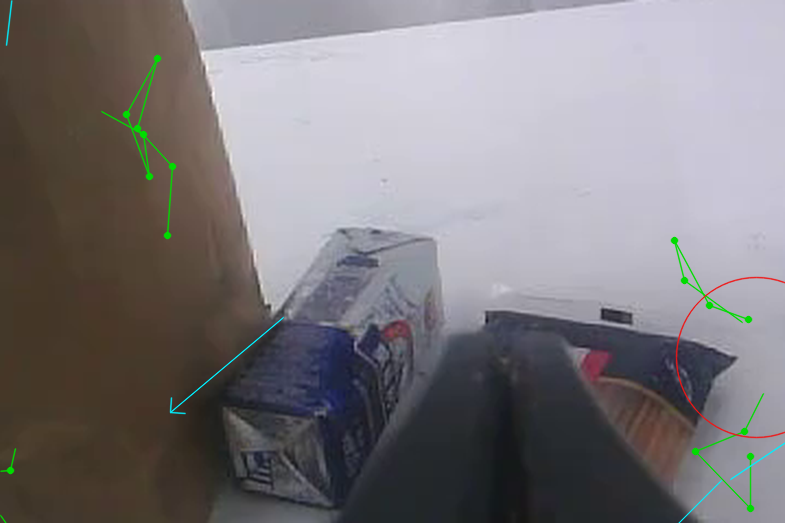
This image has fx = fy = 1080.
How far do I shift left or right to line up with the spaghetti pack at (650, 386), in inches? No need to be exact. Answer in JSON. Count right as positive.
{"right_in": 2}

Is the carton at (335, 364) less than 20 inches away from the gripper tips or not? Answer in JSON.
{"estimate": true}

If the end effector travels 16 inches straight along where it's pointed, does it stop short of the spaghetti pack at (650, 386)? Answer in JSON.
{"estimate": false}

